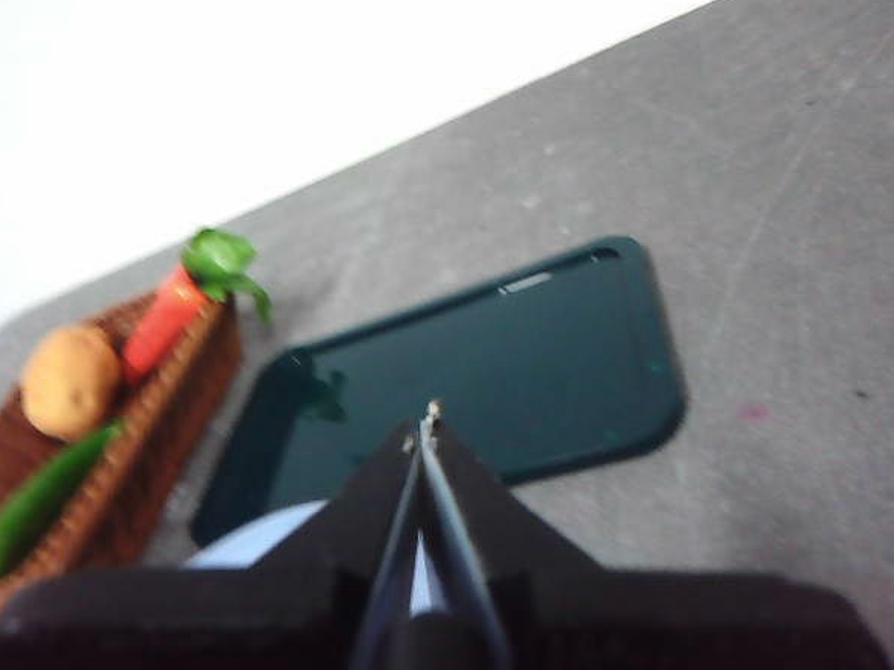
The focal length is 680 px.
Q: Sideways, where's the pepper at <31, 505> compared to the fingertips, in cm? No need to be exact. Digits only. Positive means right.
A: -24
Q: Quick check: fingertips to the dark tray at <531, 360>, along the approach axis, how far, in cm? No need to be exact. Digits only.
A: 22
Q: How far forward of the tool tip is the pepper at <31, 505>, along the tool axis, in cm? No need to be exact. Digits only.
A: 24
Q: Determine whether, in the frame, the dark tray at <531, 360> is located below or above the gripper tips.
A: above
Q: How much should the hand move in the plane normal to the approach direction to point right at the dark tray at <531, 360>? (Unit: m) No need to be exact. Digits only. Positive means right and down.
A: [0.06, 0.08]
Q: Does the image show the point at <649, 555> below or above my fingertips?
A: below
